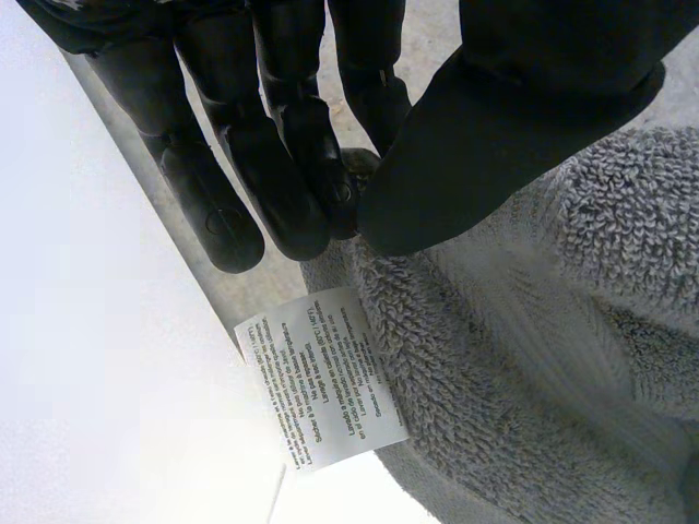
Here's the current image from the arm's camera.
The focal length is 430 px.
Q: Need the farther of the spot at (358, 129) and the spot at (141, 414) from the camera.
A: spot at (358, 129)
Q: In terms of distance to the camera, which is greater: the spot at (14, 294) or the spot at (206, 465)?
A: spot at (206, 465)
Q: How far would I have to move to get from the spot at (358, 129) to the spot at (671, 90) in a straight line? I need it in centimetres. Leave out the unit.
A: 45.5
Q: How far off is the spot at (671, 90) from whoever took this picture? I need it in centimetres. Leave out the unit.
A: 61.5
